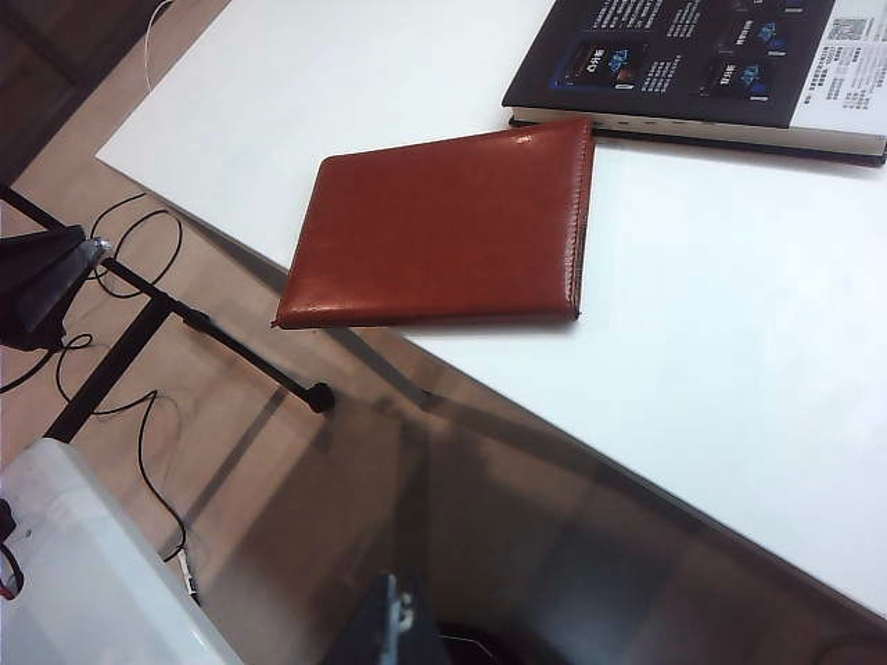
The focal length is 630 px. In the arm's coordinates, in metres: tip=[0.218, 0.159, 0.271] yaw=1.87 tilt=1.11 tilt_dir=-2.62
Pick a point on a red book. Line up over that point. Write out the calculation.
Red book: at (445, 229)
Going straight down, the gripper lands at: (651, 654)
Error right in the picture ≈ -0.099 m
Error up in the picture ≈ 0.257 m
Picture right, in the arm's axes = (cos(yaw), sin(yaw)) = (cos(1.87), sin(1.87)) = (-0.295, 0.956)
Picture up, in the arm's axes = (-sin(yaw), cos(yaw)) = (-0.956, -0.295)
Move = error right × picture right + error up × picture up = -0.099 × (-0.295, 0.956) + 0.257 × (-0.956, -0.295) = (-0.216, -0.170) m
New position = tip + move = (0.218, 0.159) + (-0.216, -0.170) = (0.002, -0.011) m
Distance to move = √((-0.216)² + (-0.170)²) = 0.275 m
Lined up already (within 0.02 m)? 0.275 ≥ 0.02, so no
